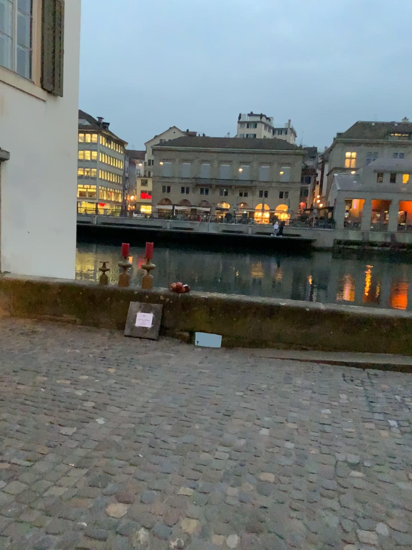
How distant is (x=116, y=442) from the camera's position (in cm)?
287

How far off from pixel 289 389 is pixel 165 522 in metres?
2.24

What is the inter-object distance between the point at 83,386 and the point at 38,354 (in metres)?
1.09

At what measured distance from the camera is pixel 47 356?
15.1ft

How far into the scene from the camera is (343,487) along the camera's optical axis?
2.47 metres

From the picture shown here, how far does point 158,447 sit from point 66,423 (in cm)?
73

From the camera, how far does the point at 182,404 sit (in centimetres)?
359

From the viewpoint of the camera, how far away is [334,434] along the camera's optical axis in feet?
10.4

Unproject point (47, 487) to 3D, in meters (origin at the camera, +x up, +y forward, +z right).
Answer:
(-1.12, 2.33, -0.81)

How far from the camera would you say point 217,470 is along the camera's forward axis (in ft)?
8.45

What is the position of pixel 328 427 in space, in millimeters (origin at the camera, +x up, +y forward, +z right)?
(-1141, 3273, 887)

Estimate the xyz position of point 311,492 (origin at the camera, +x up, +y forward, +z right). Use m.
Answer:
(-1.18, 2.41, 0.56)

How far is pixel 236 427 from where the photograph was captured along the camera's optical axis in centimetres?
319

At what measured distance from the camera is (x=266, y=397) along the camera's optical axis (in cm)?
385

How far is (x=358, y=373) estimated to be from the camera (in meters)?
4.86
